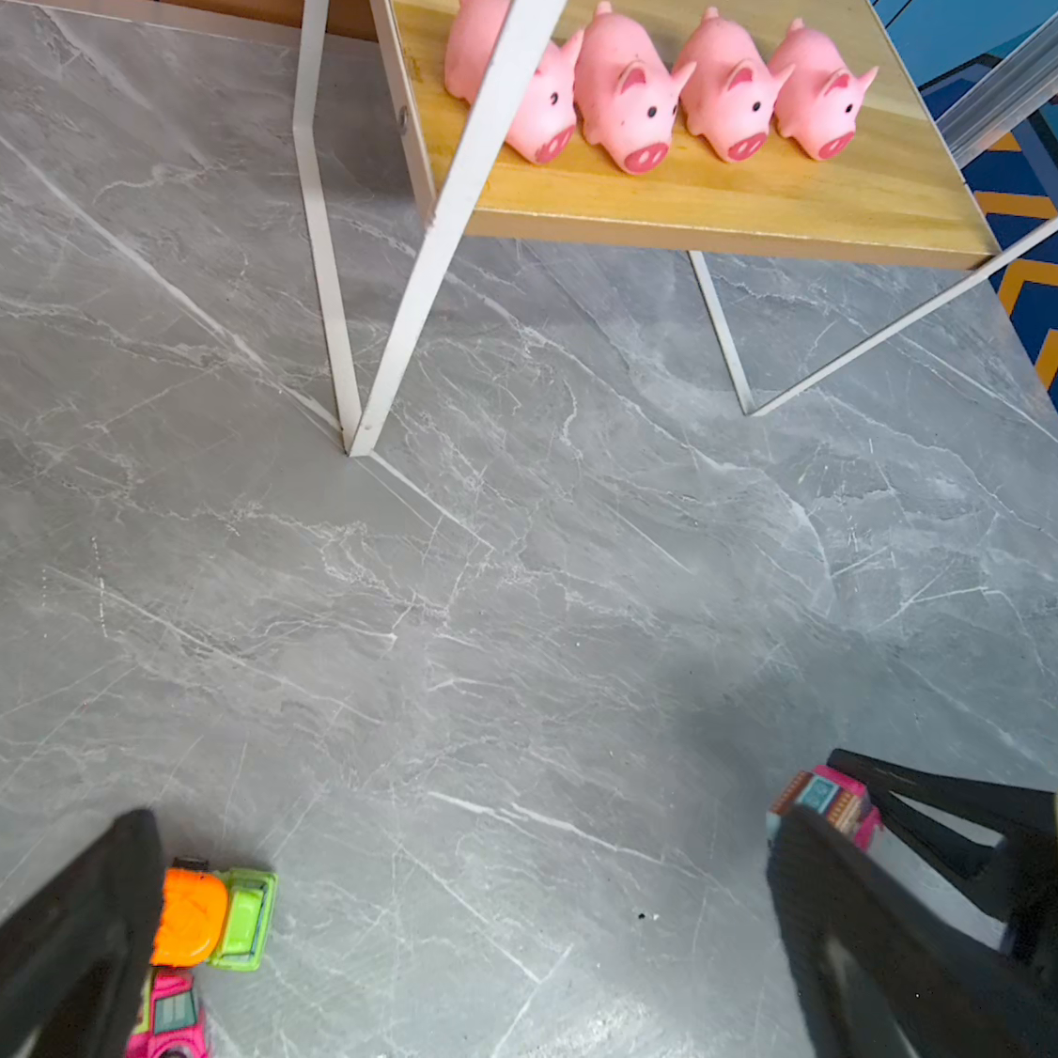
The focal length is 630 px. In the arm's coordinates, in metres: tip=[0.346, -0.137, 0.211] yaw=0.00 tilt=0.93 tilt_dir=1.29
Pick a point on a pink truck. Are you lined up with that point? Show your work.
Pink truck: pixel (172, 981)
Spot straight below the gripper: (300, 807)
Error right in the picture ≈ -0.040 m
Error up in the picture ≈ -0.049 m
Picture right, in the arm's axes = (cos(yaw), sin(yaw)) = (cos(0.00), sin(0.00)) = (1.000, 0.000)
Picture up, in the arm's axes = (-sin(yaw), cos(yaw)) = (0.000, 1.000)
Move = error right · picture right + error up · picture up = -0.040 · (1.000, 0.000) + (-0.049) · (0.000, 1.000) = (-0.040, -0.049) m
Target = tip + move = (0.346, -0.137) + (-0.040, -0.049) = (0.306, -0.186) m
Distance to move = √((-0.040)² + (-0.049)²) = 0.063 m
Lined up (within 0.02 m)? 0.063 ≥ 0.02, so no
